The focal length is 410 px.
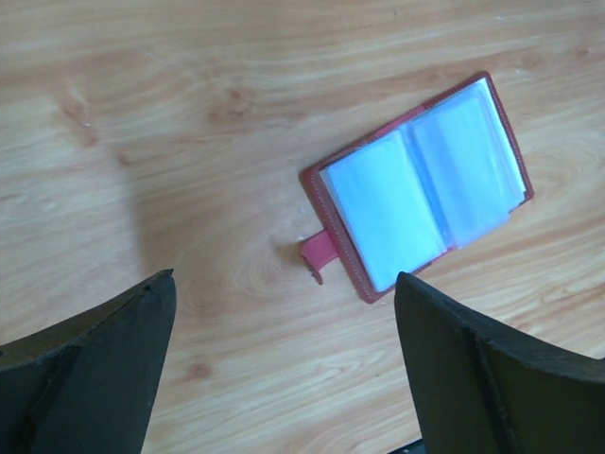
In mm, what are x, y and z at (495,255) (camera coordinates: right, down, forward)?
(150, 22, 321)

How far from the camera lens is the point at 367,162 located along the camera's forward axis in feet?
0.885

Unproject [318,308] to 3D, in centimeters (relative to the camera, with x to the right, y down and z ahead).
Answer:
(1.0, 5.6, 28.2)

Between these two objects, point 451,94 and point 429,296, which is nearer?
point 429,296

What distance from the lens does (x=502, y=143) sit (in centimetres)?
30.1

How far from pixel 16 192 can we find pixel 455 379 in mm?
239

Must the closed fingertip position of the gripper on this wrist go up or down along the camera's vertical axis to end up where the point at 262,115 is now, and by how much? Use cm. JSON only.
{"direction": "up", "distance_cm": 8.9}

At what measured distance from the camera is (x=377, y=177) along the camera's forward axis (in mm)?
273

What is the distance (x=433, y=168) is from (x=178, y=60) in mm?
180

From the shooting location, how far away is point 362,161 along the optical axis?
0.882 ft

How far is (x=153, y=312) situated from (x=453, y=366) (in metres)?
0.083

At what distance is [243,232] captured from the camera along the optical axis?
26.1 cm

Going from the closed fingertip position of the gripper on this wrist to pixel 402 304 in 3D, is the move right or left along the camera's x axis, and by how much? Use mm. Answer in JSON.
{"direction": "right", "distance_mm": 40}

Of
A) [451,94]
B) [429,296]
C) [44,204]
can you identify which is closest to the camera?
[429,296]

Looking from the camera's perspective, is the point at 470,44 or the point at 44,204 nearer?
the point at 44,204

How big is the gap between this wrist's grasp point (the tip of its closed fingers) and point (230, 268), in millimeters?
119

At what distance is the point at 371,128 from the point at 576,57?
182 mm

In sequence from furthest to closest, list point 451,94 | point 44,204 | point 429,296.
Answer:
point 451,94, point 44,204, point 429,296

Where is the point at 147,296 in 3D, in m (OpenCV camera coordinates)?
(-0.044, 0.020, 0.114)

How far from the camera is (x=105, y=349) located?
88mm

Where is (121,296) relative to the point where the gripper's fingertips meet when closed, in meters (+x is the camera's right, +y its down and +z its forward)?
(-0.044, 0.000, -0.037)

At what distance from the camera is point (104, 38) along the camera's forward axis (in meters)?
0.226

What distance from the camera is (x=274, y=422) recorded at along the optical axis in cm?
28.2

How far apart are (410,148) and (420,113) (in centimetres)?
2.6

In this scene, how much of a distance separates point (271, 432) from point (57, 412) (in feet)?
0.790

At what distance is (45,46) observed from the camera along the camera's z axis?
0.716 ft

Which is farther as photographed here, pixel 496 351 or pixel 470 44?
pixel 470 44
